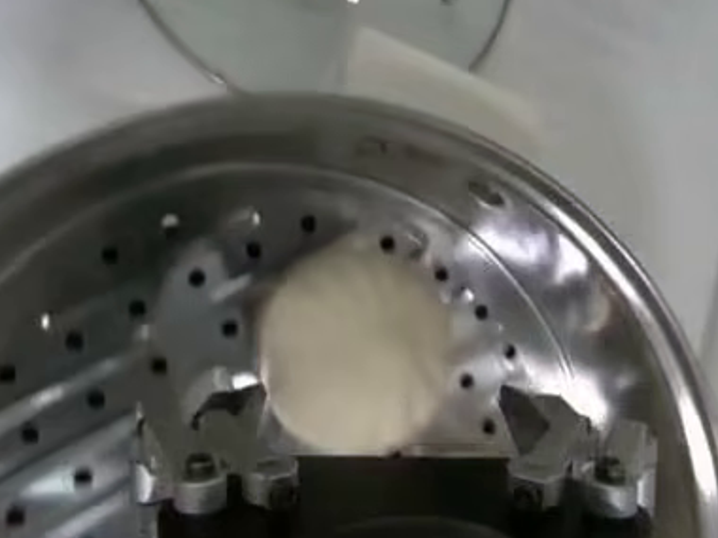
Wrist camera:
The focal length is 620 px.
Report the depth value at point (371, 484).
Estimated at 6.2 inches.
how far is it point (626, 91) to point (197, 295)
Somewhere around 14.9 inches.
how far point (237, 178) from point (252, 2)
Best guess: 7.7 inches.
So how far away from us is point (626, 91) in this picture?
I'd estimate 18.7 inches.
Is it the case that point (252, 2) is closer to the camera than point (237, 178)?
No.
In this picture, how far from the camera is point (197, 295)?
Roughly 10.2 inches.
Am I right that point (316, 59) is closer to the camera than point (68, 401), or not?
No.
